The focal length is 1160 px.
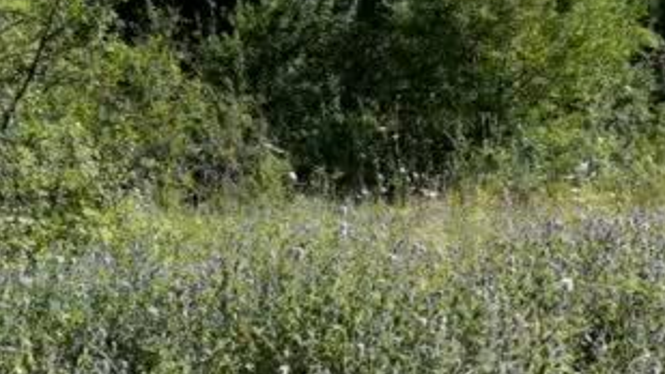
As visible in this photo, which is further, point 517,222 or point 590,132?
point 590,132

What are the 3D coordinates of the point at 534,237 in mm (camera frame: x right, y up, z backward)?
(1003, -251, -5793)

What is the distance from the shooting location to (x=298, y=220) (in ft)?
22.5

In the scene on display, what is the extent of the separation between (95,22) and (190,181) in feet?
5.28

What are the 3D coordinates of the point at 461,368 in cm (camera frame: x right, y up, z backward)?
(40, -56, -357)

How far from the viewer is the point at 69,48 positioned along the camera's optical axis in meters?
8.06

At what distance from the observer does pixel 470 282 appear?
178 inches

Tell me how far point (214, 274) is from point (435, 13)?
954 cm

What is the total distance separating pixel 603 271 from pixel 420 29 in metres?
9.73

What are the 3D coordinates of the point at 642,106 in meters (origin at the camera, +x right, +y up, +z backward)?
(3.69, 0.96, -13.94)

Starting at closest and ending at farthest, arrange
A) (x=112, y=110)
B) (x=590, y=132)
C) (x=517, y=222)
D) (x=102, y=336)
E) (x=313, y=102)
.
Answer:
(x=102, y=336) < (x=517, y=222) < (x=112, y=110) < (x=590, y=132) < (x=313, y=102)

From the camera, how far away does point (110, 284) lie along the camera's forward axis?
4.78 meters

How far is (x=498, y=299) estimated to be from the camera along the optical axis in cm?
413

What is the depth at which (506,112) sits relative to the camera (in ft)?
43.5

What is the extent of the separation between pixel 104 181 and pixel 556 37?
701 cm

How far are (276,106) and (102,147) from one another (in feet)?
23.0

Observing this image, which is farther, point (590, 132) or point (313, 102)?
point (313, 102)

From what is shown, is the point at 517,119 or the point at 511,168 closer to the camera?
the point at 511,168

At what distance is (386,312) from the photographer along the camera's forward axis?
13.4ft

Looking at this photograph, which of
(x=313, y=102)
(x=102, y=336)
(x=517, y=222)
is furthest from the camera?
(x=313, y=102)

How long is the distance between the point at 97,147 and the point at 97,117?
1.54 feet

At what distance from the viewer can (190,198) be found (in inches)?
369

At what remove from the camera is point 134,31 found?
14.4 metres
